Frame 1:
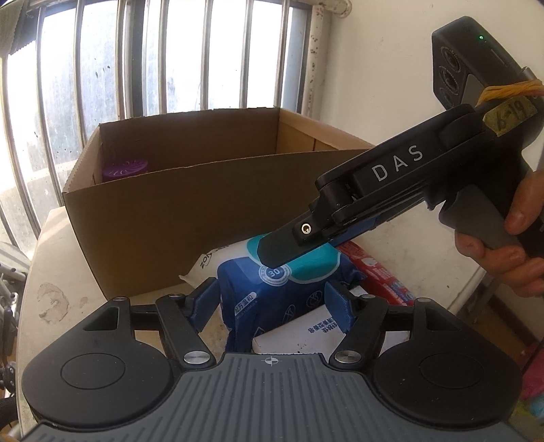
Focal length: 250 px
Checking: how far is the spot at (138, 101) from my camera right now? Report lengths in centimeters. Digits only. 56.3
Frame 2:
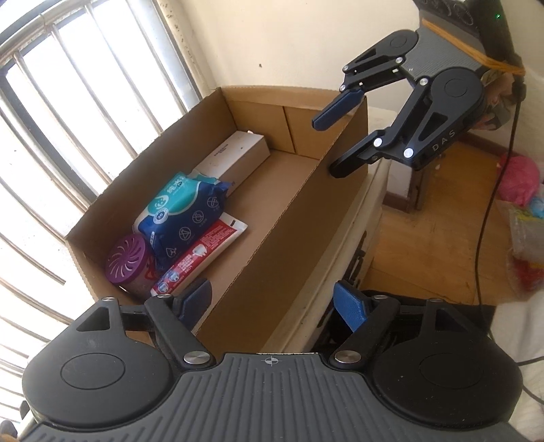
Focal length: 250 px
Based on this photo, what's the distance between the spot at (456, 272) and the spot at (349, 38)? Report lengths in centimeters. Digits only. 94.5
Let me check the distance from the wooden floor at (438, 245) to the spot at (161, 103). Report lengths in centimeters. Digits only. 121.3
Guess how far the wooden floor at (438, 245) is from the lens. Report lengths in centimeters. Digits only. 90.0
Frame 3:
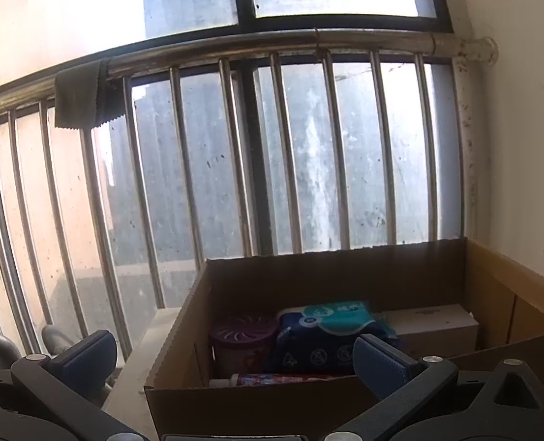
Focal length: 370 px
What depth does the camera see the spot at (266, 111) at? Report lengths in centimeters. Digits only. 130.0
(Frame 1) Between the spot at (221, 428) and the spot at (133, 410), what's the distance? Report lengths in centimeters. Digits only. 2.0
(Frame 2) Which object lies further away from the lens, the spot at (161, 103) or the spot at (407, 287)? spot at (407, 287)
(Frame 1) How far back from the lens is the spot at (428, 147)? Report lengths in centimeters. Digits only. 8.3
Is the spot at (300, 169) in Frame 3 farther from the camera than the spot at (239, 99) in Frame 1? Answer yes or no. yes
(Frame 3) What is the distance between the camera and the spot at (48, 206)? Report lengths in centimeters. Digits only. 143.8
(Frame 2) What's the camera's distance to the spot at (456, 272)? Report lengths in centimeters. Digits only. 80.9
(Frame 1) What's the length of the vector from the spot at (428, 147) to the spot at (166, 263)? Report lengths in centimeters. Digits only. 20.7
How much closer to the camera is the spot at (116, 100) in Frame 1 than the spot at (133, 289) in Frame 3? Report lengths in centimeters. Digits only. 89.6
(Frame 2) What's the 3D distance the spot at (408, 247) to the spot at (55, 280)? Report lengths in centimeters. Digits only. 132.7
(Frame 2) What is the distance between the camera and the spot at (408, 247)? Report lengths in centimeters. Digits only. 94.2
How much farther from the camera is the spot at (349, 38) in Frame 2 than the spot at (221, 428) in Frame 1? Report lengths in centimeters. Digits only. 42.9
